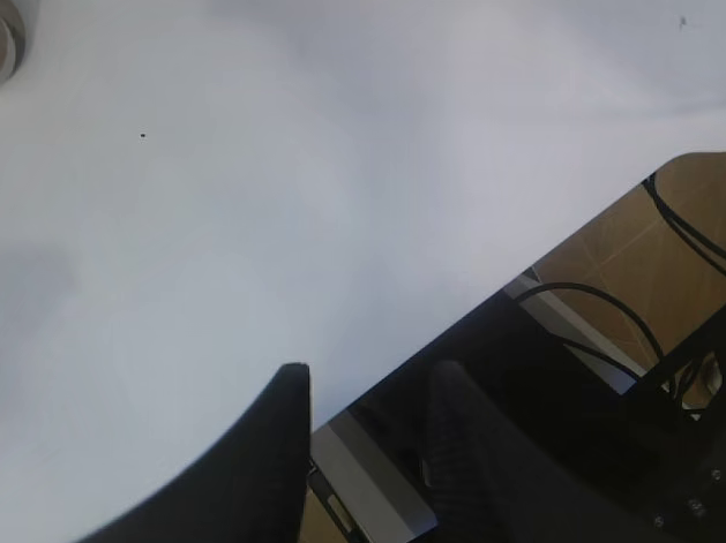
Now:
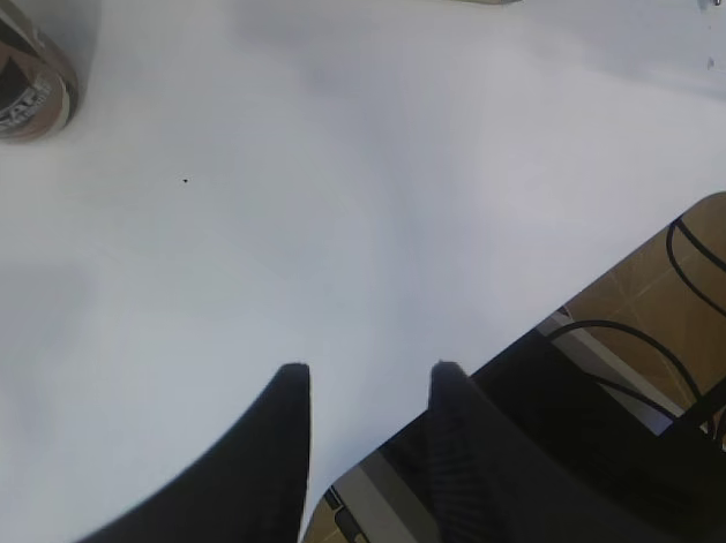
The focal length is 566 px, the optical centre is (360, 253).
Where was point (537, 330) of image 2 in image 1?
[505, 292]
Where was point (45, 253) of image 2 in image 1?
out of view
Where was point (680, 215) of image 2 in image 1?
[649, 176]
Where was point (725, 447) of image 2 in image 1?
[684, 405]
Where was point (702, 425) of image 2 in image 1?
[664, 385]
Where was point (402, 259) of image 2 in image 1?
[370, 221]
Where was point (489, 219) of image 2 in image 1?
[460, 180]
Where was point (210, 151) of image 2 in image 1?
[168, 105]
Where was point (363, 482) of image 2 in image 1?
[332, 440]
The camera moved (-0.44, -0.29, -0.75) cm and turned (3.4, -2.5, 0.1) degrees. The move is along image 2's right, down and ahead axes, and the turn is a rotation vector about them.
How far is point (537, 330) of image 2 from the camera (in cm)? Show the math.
Match in image 1: (505, 292)
Lens distortion: small
Without the rotation = (505, 292) rotated by (-3.4, 2.5, -0.1) degrees = (533, 326)
Parallax in x = 533 - 537 = -4 px, too small to triangulate
Depth by eye ≈ 71.2 cm
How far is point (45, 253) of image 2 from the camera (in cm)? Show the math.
Match in image 1: out of view, so can't triangulate
Depth by eye ≈ 30.8 cm
